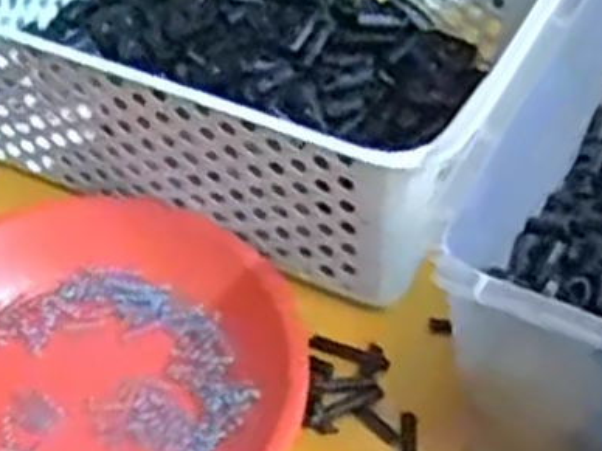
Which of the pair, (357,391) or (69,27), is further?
(69,27)

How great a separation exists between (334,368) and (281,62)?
0.574ft

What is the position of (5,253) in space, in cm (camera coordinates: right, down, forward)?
(-14.0, 1.3, 56.2)

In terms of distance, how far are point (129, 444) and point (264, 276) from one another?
9.9cm

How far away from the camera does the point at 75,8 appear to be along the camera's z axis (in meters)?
0.715

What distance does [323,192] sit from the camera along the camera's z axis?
51.2 centimetres

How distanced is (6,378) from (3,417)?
21 millimetres

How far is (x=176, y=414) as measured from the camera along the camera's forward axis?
516 millimetres

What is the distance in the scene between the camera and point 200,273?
0.567 m

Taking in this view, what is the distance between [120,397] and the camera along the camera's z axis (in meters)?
0.522

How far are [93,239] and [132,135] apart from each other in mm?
59

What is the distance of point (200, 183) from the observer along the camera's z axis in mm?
552

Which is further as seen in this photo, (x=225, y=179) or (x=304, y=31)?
(x=304, y=31)

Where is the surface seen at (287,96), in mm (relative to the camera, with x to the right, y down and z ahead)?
(-7, -66, 615)

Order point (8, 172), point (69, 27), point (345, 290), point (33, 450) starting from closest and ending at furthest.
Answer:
1. point (33, 450)
2. point (345, 290)
3. point (8, 172)
4. point (69, 27)

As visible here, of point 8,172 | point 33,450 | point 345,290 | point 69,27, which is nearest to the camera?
point 33,450

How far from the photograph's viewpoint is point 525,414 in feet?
1.647

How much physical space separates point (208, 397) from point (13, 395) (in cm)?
8.7

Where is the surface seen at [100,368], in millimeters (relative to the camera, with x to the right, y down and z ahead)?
(-90, 64, 533)

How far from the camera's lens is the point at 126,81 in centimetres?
52.0

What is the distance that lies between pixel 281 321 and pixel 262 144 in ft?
0.260

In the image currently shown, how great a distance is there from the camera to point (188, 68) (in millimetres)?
650

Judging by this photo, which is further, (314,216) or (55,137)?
(55,137)
